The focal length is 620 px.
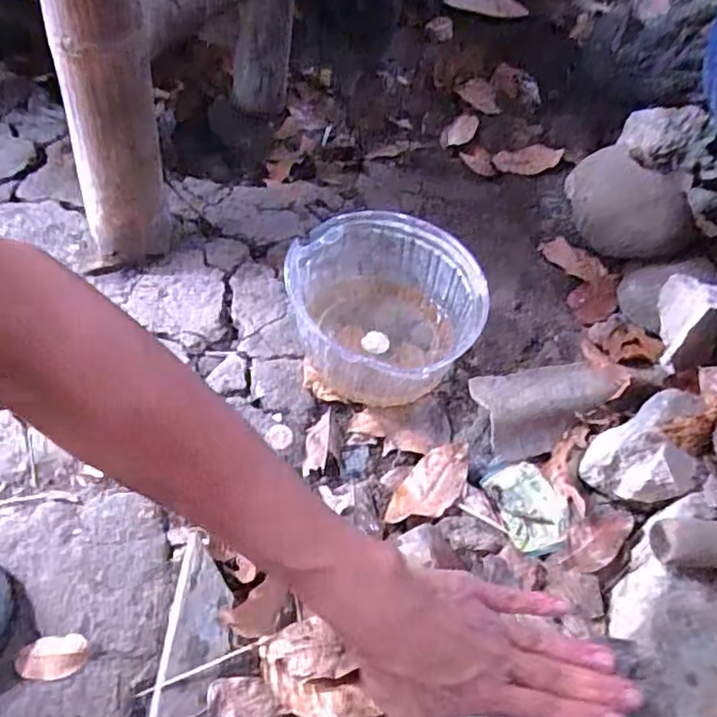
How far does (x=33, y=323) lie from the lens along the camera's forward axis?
257mm

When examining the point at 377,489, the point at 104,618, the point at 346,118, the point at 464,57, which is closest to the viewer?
the point at 104,618

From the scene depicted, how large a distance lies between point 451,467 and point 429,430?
0.169 feet

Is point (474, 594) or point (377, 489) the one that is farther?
point (377, 489)

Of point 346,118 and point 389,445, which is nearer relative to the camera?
point 389,445

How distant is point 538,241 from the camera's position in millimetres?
784

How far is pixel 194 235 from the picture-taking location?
0.727 meters

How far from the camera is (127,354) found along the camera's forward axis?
0.916 feet

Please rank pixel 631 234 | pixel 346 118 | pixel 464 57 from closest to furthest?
pixel 631 234
pixel 346 118
pixel 464 57

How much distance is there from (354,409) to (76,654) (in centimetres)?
29.8

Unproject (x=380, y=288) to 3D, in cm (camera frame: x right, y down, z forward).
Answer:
(2.3, -7.3, 64.2)

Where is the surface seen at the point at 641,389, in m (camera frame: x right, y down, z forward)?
(0.266, 0.030, 0.577)

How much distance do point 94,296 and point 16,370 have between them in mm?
51

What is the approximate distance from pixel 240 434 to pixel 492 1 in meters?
1.294

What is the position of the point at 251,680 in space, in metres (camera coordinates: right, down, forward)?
(-0.075, 0.225, 0.428)

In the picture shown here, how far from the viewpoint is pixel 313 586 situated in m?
0.318

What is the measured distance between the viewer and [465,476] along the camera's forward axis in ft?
1.801

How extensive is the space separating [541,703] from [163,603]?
283 mm

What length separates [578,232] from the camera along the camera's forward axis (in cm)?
77.0

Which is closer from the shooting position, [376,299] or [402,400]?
[402,400]

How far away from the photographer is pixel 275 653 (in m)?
0.434

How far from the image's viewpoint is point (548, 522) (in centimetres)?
51.5

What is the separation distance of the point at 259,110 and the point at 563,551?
78.7 cm
